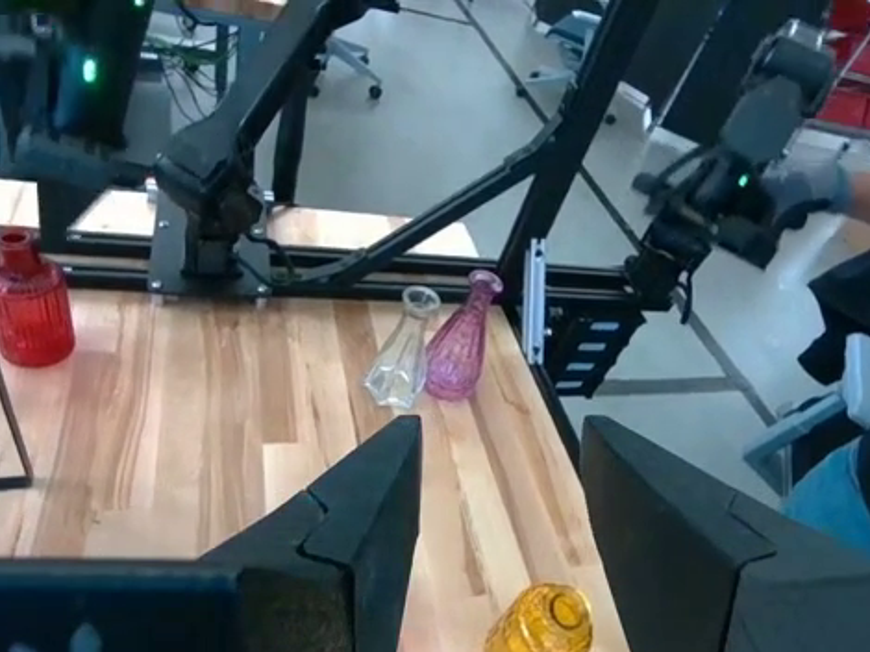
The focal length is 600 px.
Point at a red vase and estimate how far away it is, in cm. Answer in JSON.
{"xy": [21, 278], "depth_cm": 48.6}
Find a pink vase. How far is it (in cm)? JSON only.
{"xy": [458, 343], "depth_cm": 63.4}
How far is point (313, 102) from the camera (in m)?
3.01
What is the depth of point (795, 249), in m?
3.50
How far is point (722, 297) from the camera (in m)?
2.85
